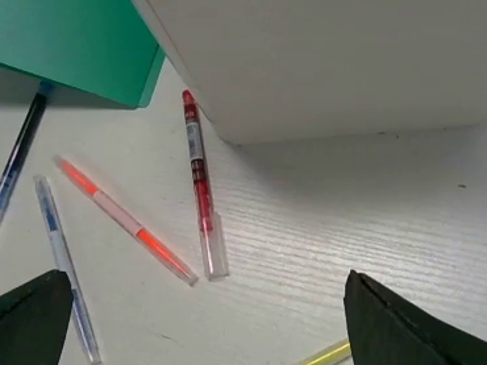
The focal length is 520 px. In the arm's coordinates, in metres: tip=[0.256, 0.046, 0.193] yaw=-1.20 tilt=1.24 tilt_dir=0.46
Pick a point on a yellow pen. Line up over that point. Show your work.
Yellow pen: at (338, 351)
Going straight down, the gripper lands at: (296, 349)
Gap right in the image ≈ 0.026 m
Gap up in the image ≈ -0.003 m
Image right, in the arm's axes = (cos(yaw), sin(yaw)) = (cos(-1.20), sin(-1.20)) = (0.362, -0.932)
Image up, in the arm's axes = (-sin(yaw), cos(yaw)) = (0.932, 0.362)
Move = gap right * image right + gap up * image up = 0.026 * (0.362, -0.932) + (-0.003) * (0.932, 0.362) = (0.007, -0.025) m
Target = tip + move = (0.256, 0.046) + (0.007, -0.025) = (0.263, 0.021) m
Distance to move = sqrt(0.007^2 + (-0.025)^2) = 0.026 m
Lined up before the move (within 0.02 m)? 0.026 >= 0.02, so no
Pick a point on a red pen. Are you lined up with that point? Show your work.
Red pen: at (212, 244)
Going straight down, the gripper lands at: (296, 349)
Gap right in the image ≈ -0.053 m
Gap up in the image ≈ 0.069 m
Image right, in the arm's axes = (cos(yaw), sin(yaw)) = (cos(-1.20), sin(-1.20)) = (0.362, -0.932)
Image up, in the arm's axes = (-sin(yaw), cos(yaw)) = (0.932, 0.362)
Move = gap right * image right + gap up * image up = -0.053 * (0.362, -0.932) + 0.069 * (0.932, 0.362) = (0.045, 0.074) m
Target = tip + move = (0.256, 0.046) + (0.045, 0.074) = (0.301, 0.120) m
Distance to move = sqrt(0.045^2 + 0.074^2) = 0.087 m
Lined up (within 0.02 m)? 0.087 >= 0.02, so no
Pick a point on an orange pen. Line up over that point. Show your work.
Orange pen: at (121, 218)
Going straight down, the gripper lands at: (296, 349)
Gap right in the image ≈ -0.120 m
Gap up in the image ≈ 0.093 m
Image right, in the arm's axes = (cos(yaw), sin(yaw)) = (cos(-1.20), sin(-1.20)) = (0.362, -0.932)
Image up, in the arm's axes = (-sin(yaw), cos(yaw)) = (0.932, 0.362)
Move = gap right * image right + gap up * image up = -0.120 * (0.362, -0.932) + 0.093 * (0.932, 0.362) = (0.043, 0.146) m
Target = tip + move = (0.256, 0.046) + (0.043, 0.146) = (0.299, 0.192) m
Distance to move = sqrt(0.043^2 + 0.146^2) = 0.152 m
Lined up before the move (within 0.02 m)? 0.152 >= 0.02, so no
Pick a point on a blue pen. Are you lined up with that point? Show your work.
Blue pen: at (51, 225)
Going straight down, the gripper lands at: (296, 349)
Gap right in the image ≈ -0.178 m
Gap up in the image ≈ 0.093 m
Image right, in the arm's axes = (cos(yaw), sin(yaw)) = (cos(-1.20), sin(-1.20)) = (0.362, -0.932)
Image up, in the arm's axes = (-sin(yaw), cos(yaw)) = (0.932, 0.362)
Move = gap right * image right + gap up * image up = -0.178 * (0.362, -0.932) + 0.093 * (0.932, 0.362) = (0.022, 0.200) m
Target = tip + move = (0.256, 0.046) + (0.022, 0.200) = (0.278, 0.246) m
Distance to move = sqrt(0.022^2 + 0.200^2) = 0.201 m
Lined up (within 0.02 m)? 0.201 >= 0.02, so no
